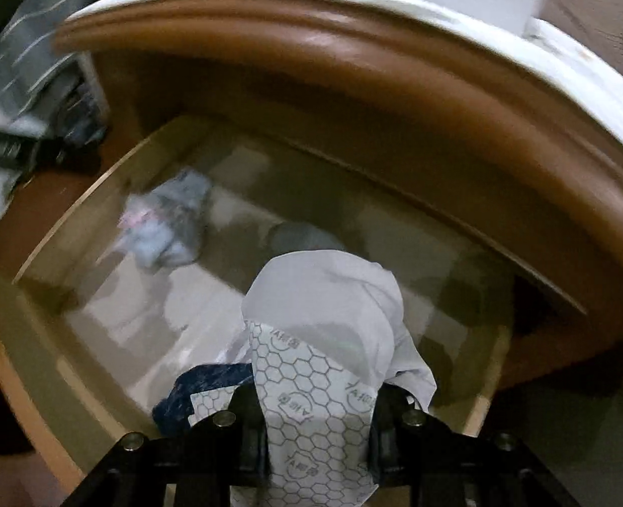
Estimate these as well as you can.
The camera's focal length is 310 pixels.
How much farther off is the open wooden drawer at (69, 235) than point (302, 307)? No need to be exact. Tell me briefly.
Close to 0.13 metres.
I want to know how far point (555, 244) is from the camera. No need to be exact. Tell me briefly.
That's 0.10 metres.
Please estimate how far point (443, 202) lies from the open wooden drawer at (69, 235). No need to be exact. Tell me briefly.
Looks like 0.30 metres.
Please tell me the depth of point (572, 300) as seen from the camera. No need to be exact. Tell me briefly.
0.11 metres, roughly.
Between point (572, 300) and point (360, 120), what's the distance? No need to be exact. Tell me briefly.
About 0.13 metres, straight-line.
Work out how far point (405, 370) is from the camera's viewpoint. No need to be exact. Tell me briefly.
About 0.11 metres from the camera.
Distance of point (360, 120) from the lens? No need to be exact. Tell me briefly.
0.12 metres.
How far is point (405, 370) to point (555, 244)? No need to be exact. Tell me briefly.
Roughly 0.08 metres in a straight line.
